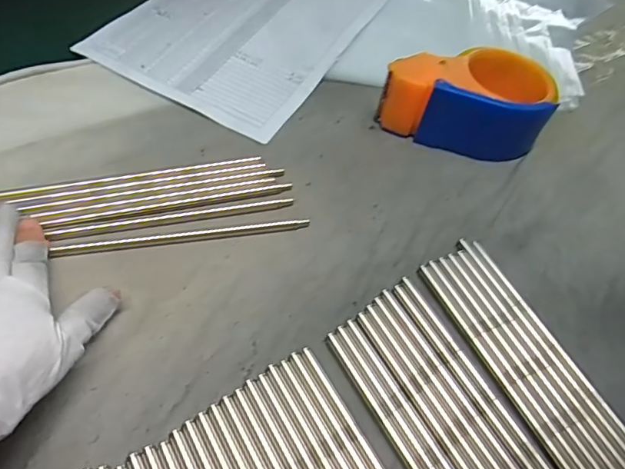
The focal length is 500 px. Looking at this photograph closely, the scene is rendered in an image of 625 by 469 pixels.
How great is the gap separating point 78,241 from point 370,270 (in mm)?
200

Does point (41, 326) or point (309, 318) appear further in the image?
point (309, 318)

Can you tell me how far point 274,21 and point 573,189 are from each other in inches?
12.88

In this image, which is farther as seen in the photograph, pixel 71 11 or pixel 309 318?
pixel 71 11

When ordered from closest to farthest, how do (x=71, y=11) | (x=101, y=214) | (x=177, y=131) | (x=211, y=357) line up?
(x=211, y=357)
(x=101, y=214)
(x=177, y=131)
(x=71, y=11)

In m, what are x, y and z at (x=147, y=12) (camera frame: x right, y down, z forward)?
(-0.167, -0.224, 0.502)

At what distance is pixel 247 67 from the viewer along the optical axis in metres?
0.47

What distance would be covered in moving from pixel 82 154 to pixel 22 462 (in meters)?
0.22

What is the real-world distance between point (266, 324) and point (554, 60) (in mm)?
423

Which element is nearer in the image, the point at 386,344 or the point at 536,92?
the point at 386,344

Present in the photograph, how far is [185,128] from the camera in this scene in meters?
0.42

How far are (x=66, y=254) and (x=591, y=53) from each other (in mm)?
558

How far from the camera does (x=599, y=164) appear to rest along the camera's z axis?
1.420 ft

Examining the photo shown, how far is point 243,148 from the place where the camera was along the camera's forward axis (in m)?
0.41

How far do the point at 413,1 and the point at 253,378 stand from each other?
0.45 m

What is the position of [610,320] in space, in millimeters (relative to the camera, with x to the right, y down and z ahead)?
(206, 59, 342)

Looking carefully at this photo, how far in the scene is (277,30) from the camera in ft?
1.64

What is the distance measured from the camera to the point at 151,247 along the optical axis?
1.126 feet

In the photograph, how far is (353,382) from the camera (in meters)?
0.30

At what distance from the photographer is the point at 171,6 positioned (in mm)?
511

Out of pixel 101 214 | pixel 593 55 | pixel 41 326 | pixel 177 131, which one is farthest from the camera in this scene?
pixel 593 55

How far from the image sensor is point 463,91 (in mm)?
382

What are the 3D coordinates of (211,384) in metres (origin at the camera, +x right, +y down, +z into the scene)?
(-0.060, 0.088, 0.292)
